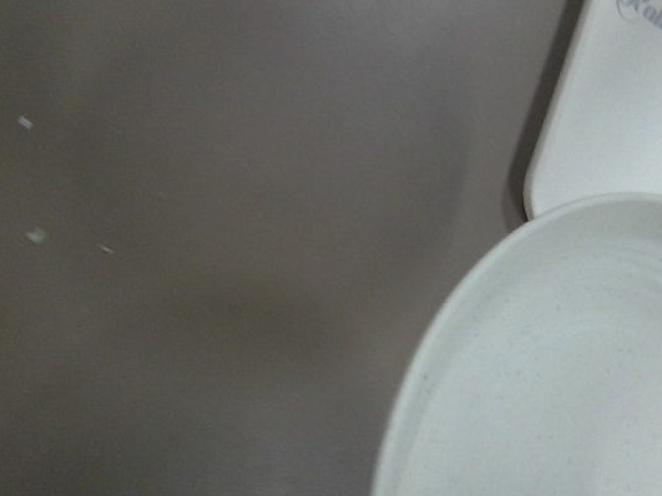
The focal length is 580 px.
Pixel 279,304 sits 28.6 cm from the camera.
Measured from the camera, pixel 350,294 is 30.2 cm away.
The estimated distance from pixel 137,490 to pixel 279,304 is 10.6 cm.
